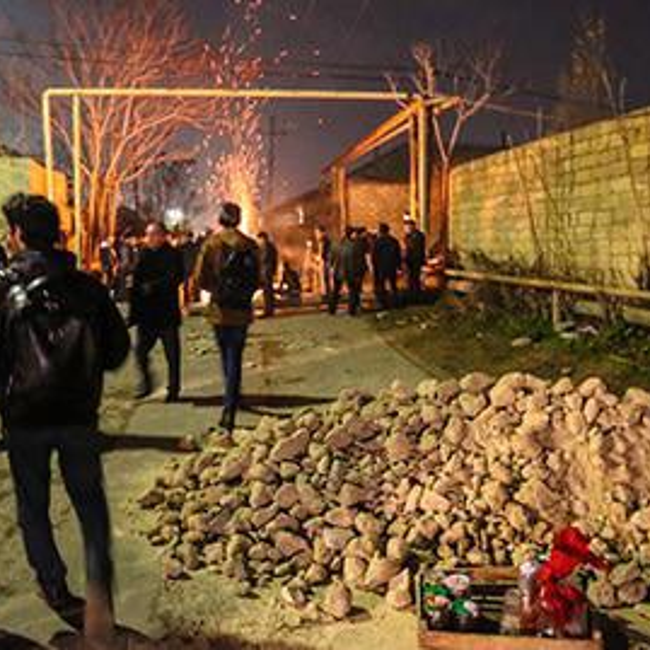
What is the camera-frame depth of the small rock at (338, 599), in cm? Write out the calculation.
Edge pixels: (336, 579), (336, 620)
True size parallel to the image plane ≈ 19.5 cm
Size in pixels = 620 - 579 = 41 px
Focal length ≈ 670 px
Depth = focal length × true size / size in pixels = 670 × 19.5 / 41 = 318.7 cm
